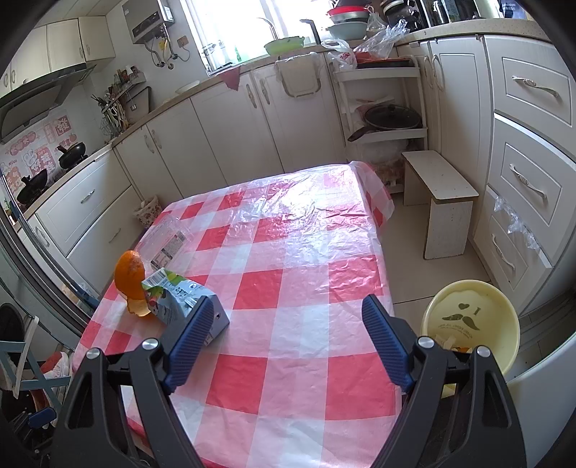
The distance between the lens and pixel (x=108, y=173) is 1095 mm.
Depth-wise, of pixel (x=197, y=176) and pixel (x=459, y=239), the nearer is pixel (x=459, y=239).
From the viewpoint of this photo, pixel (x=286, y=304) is 226 mm away.
